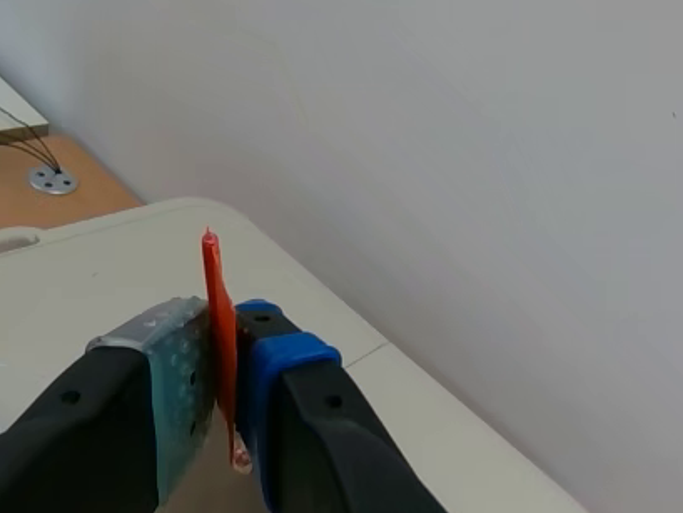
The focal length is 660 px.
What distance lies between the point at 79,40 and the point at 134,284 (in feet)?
2.070

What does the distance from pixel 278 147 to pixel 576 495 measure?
1.788ft

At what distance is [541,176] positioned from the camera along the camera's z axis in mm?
662

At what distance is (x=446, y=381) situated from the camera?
31.11 inches

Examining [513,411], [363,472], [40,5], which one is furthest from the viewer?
[40,5]

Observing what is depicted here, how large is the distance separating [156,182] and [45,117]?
0.306 meters

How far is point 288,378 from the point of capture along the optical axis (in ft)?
0.319

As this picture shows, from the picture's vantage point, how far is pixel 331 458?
7.7cm

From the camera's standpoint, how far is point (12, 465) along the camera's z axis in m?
0.069

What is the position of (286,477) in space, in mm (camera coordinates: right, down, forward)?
(-9, 34, 99)

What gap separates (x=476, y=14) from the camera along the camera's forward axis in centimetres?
66.0

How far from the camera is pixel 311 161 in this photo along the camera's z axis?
32.51 inches

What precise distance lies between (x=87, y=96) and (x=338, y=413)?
1100 millimetres

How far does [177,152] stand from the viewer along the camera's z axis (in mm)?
971

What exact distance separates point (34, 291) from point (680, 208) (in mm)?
562

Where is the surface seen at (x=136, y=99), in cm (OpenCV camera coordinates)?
(-31.3, -23.9, 99.3)

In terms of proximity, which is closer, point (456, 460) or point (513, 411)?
point (456, 460)

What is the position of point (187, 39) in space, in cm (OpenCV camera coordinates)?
(-20.9, -29.4, 89.6)

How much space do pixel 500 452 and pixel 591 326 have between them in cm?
17.2

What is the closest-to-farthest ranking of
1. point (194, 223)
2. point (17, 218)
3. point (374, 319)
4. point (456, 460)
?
point (456, 460) → point (194, 223) → point (374, 319) → point (17, 218)

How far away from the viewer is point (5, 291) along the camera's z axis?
519mm

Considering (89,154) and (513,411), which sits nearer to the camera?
(513,411)

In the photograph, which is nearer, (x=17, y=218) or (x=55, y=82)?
(x=17, y=218)
